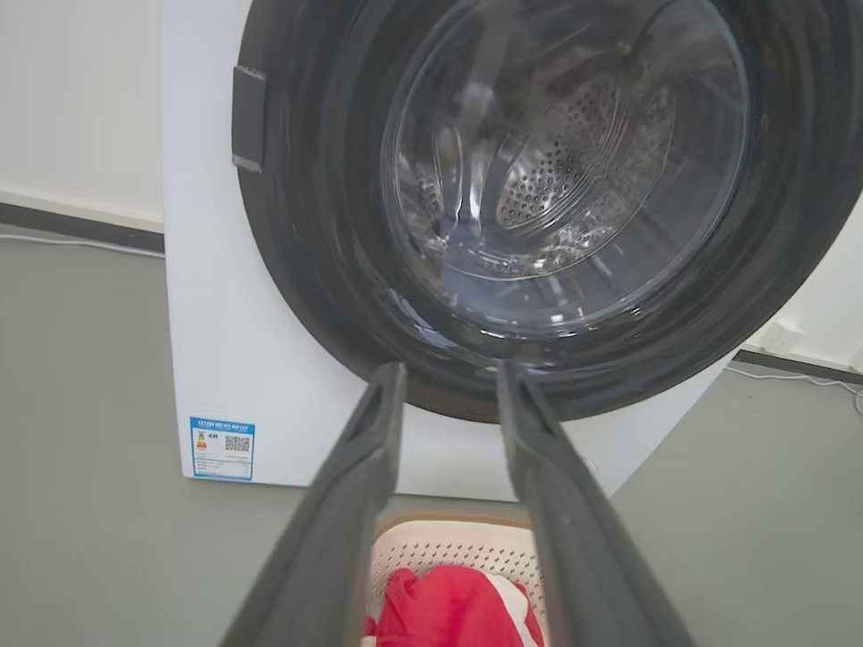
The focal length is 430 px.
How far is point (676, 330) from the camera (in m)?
0.420
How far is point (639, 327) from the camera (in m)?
0.422
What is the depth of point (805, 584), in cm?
65.9
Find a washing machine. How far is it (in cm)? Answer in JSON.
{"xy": [488, 239], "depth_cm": 40.1}
